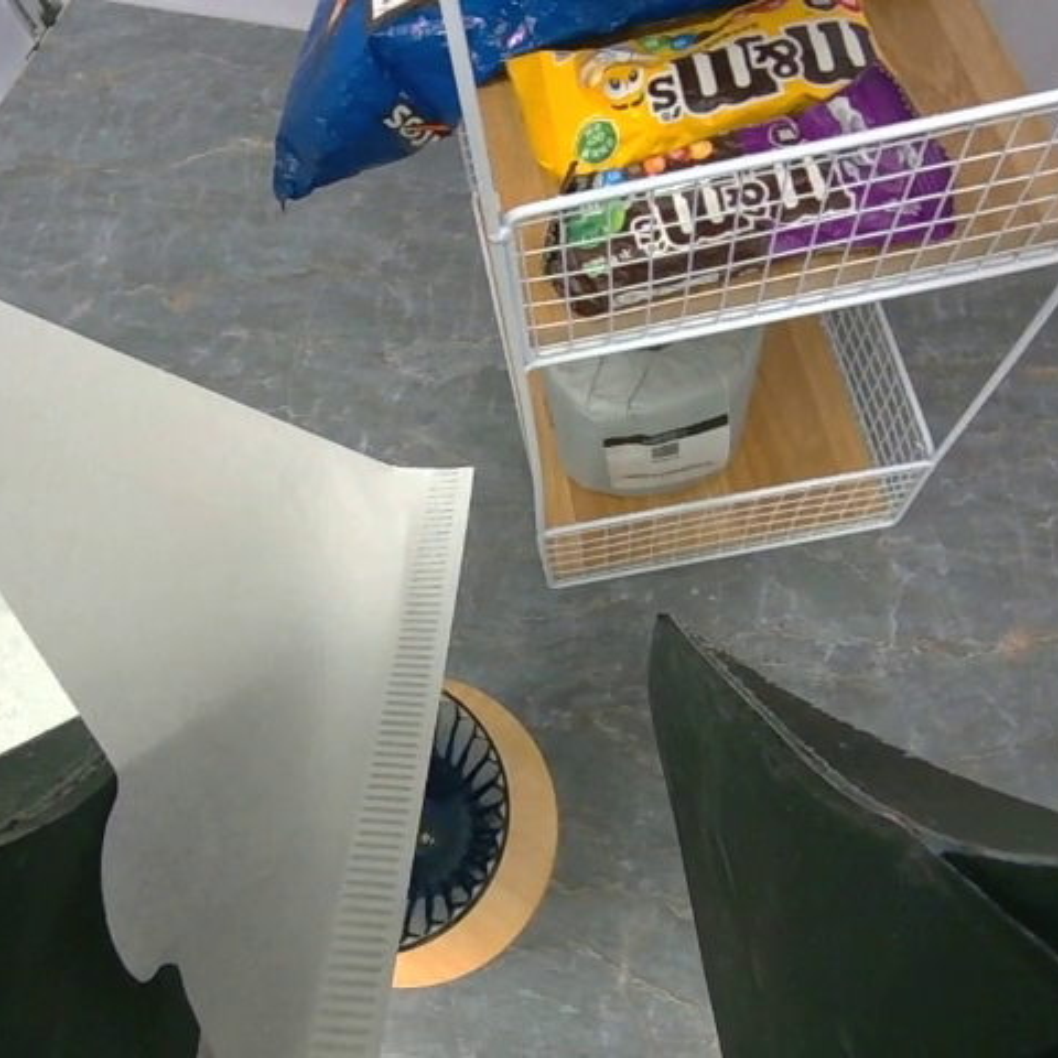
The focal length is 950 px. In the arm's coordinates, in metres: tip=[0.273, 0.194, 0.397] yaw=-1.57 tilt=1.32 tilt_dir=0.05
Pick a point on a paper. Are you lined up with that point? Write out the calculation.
Paper: at (225, 583)
Where the gripper would land if it went straight down: (595, 864)
Error right in the image ≈ -0.025 m
Error up in the image ≈ 0.001 m
Image right, in the arm's axes = (cos(yaw), sin(yaw)) = (cos(-1.57), sin(-1.57)) = (0.001, -1.000)
Image up, in the arm's axes = (-sin(yaw), cos(yaw)) = (1.000, 0.001)
Move = error right · image right + error up · image up = -0.025 · (0.001, -1.000) + 0.001 · (1.000, 0.001) = (0.001, 0.025) m
Goal = tip + move = (0.273, 0.194) + (0.001, 0.025) = (0.274, 0.219) m
Length of the move = √(0.001² + 0.025²) = 0.025 m
Lined up (within 0.02 m)? 0.025 ≥ 0.02, so no
